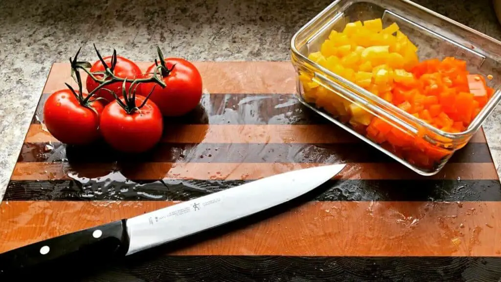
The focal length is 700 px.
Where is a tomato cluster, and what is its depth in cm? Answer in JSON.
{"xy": [122, 101], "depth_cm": 68.7}
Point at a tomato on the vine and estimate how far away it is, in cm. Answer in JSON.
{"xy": [175, 86], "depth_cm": 70.9}
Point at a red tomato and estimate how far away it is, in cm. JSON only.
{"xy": [131, 126], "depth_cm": 67.4}
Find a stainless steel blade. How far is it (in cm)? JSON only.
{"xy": [223, 206], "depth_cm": 65.7}
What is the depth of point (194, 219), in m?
0.649
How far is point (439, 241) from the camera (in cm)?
65.1
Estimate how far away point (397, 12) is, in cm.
77.7
